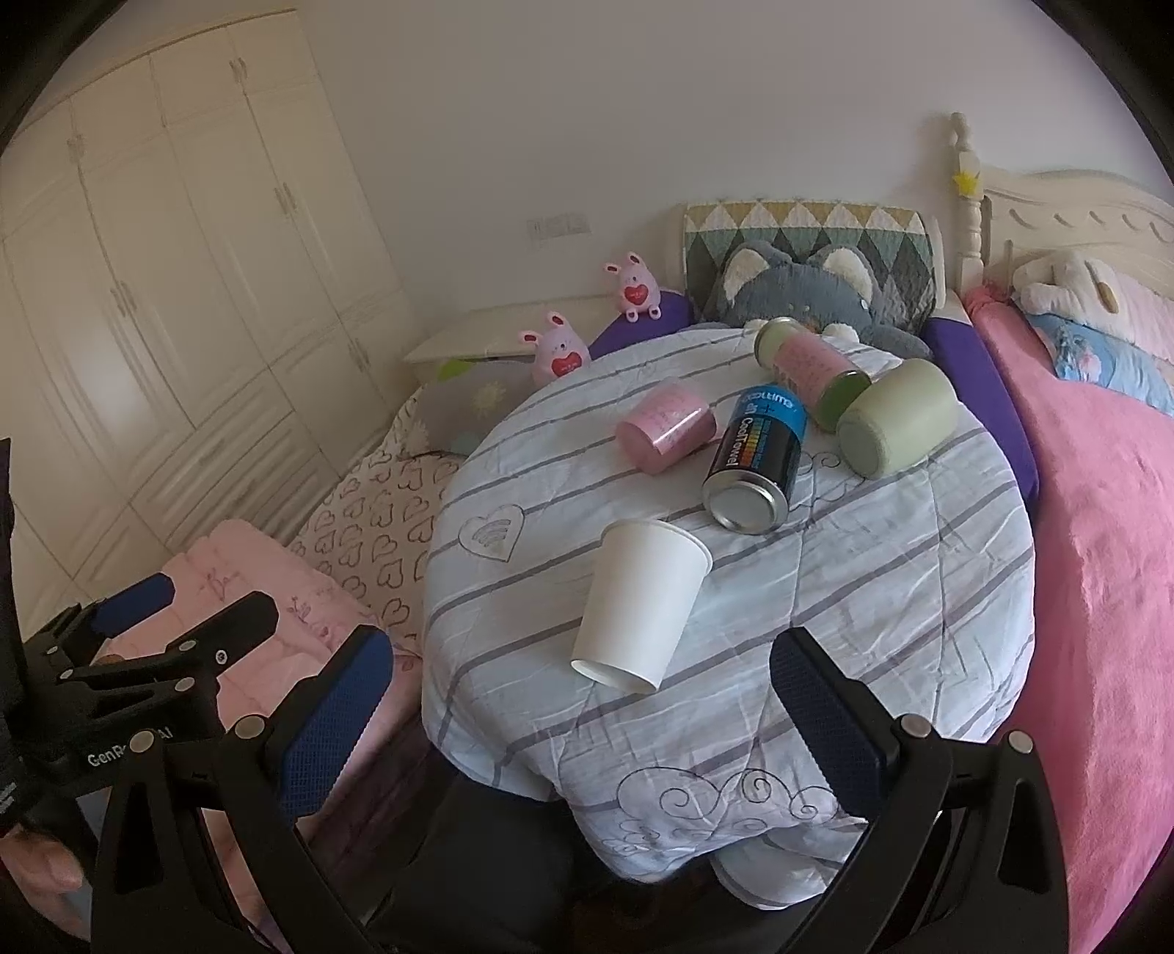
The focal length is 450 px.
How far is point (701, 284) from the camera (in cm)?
106.2
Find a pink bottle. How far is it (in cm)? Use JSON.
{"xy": [810, 370], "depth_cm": 35.6}
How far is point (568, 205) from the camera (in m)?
1.30
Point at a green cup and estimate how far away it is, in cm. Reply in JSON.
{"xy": [899, 425], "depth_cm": 28.2}
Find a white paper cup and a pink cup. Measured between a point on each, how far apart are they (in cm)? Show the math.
White paper cup: at (641, 601), depth ≈ 24.1 cm
Pink cup: at (663, 430), depth ≈ 36.4 cm
Difference across the image ≈ 11.8 cm
Depth difference = 36.4 - 24.1 = 12.3 cm
Straight-line distance = sqrt(difference across the image^2 + depth difference^2) = sqrt(11.8^2 + 12.3^2) = 17.0 cm
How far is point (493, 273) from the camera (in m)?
1.67
